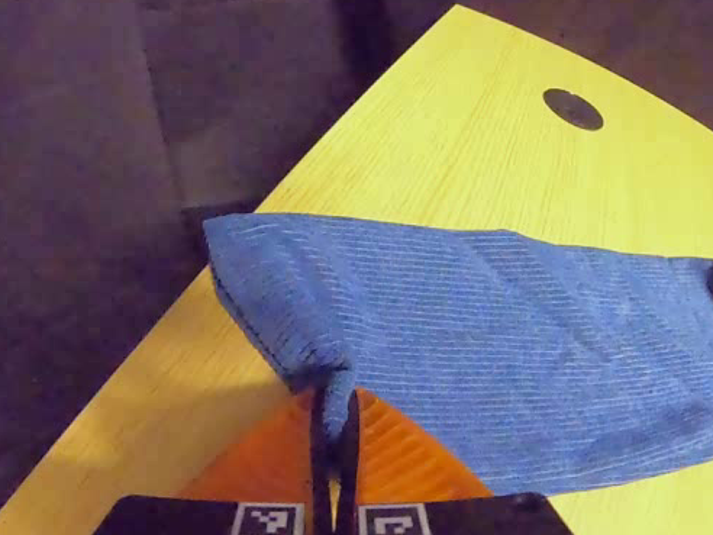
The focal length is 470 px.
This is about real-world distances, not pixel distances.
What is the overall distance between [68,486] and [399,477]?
13.1 cm

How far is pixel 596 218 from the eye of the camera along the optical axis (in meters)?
0.267

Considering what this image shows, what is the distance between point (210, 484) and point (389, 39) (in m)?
0.538

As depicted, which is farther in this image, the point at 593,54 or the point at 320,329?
the point at 593,54

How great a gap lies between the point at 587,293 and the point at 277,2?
18.48 inches

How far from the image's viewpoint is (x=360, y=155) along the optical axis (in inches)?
10.25

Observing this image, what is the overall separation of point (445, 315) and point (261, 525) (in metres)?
0.143

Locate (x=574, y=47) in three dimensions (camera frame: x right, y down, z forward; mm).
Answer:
(231, -253, 392)

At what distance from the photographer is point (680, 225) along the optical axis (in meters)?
0.282

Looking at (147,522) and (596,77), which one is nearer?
(147,522)

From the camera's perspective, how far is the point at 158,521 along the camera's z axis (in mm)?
70

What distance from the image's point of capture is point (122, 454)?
14.6cm

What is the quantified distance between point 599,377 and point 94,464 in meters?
0.218

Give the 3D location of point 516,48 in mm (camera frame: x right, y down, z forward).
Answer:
(158, -235, 380)

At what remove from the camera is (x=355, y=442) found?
4.49 inches

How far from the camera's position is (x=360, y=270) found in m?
0.203

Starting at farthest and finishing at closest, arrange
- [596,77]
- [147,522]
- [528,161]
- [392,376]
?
1. [596,77]
2. [528,161]
3. [392,376]
4. [147,522]

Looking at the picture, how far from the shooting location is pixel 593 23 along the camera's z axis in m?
0.358

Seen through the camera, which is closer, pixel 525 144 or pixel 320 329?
pixel 320 329

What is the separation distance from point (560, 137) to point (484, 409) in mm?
241

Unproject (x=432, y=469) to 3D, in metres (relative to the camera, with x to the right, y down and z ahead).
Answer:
(0.019, 0.055, 0.101)

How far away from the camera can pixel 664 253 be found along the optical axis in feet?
0.861

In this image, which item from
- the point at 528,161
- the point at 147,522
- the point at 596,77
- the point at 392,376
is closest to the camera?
the point at 147,522
